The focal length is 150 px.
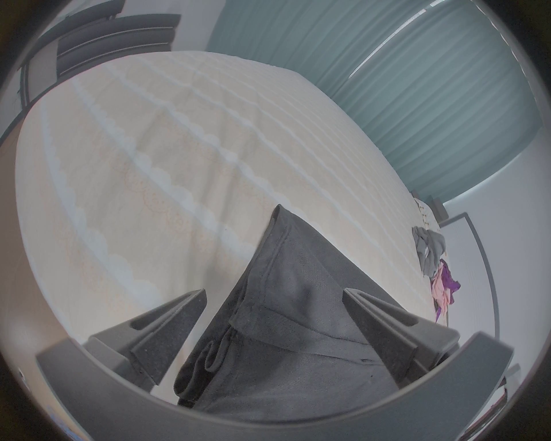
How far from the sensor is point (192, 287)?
0.312 ft

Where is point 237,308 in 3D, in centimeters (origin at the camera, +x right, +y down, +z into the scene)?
(-2.8, 6.6, 10.1)

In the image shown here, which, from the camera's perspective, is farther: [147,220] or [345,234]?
[345,234]

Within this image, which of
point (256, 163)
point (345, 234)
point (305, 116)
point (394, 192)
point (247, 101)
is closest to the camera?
point (256, 163)

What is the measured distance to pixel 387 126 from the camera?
1.010 m

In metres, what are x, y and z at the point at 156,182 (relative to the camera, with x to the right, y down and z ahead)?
(-0.104, -0.035, 0.107)

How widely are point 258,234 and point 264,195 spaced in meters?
0.047

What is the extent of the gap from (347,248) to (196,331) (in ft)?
0.674

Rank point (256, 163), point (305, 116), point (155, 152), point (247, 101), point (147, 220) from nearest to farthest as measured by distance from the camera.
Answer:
point (147, 220), point (155, 152), point (256, 163), point (247, 101), point (305, 116)

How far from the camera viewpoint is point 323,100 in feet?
2.172

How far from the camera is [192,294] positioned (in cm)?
7.6

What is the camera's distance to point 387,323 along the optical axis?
0.160 ft

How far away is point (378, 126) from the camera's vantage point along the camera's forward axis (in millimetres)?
1056

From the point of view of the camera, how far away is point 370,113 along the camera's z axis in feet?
3.333

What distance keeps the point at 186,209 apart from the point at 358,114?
5.250 feet

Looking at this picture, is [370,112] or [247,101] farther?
[370,112]

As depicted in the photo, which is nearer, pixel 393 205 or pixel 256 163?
pixel 256 163

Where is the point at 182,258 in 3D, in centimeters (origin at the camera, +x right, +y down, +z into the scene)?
(-6.9, 2.8, 9.9)

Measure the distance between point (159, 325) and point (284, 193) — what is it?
167 millimetres

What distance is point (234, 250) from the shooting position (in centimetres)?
12.3

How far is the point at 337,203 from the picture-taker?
0.238 m

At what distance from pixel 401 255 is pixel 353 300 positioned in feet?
1.296

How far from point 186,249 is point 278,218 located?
0.091 m
